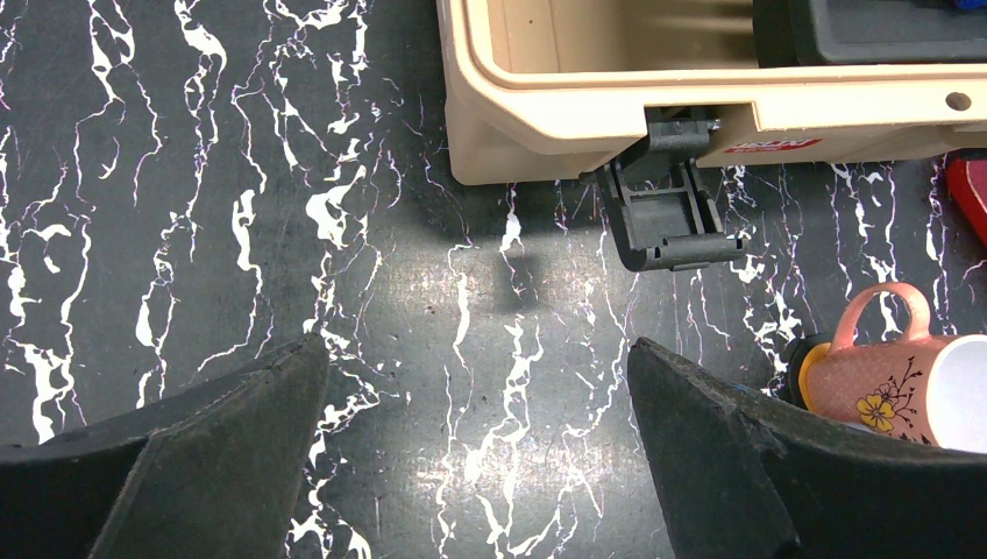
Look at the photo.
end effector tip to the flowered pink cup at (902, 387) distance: 302 millimeters.
